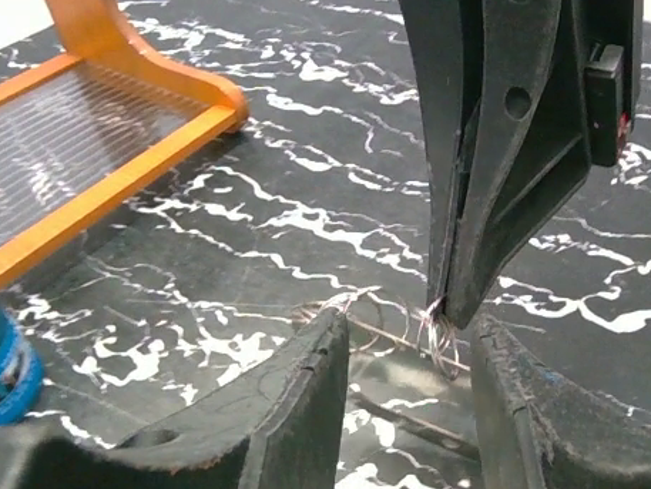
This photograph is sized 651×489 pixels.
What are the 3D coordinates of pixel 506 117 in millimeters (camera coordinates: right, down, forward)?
(54, -37, 176)

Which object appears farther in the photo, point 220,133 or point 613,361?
point 220,133

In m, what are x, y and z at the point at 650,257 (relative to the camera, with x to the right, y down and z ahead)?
(0.193, 0.008, 0.342)

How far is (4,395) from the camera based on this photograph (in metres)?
0.302

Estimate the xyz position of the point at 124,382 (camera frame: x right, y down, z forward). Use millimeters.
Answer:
(-98, 69, 323)

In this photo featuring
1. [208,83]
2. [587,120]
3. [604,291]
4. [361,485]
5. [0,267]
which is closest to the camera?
[587,120]

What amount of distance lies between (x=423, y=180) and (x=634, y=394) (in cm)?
19.7

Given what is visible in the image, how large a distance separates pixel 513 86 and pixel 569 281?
198mm

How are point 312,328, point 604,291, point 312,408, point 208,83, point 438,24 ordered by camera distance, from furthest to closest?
point 208,83
point 604,291
point 438,24
point 312,328
point 312,408

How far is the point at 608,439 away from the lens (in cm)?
6.7

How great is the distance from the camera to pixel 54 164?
45.6 centimetres

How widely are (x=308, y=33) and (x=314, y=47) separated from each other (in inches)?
1.26

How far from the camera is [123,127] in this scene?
475 mm

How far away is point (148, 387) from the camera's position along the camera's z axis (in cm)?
32.0

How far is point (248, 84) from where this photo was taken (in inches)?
20.87

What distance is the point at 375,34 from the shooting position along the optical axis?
578 mm

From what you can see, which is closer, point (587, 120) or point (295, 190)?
point (587, 120)

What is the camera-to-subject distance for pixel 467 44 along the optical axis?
0.175 metres

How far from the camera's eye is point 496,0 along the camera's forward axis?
159mm

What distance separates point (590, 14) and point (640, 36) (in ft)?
0.064

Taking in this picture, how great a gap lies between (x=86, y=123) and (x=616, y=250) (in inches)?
15.19

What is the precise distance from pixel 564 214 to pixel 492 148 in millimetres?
220

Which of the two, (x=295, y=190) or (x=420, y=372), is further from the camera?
(x=295, y=190)
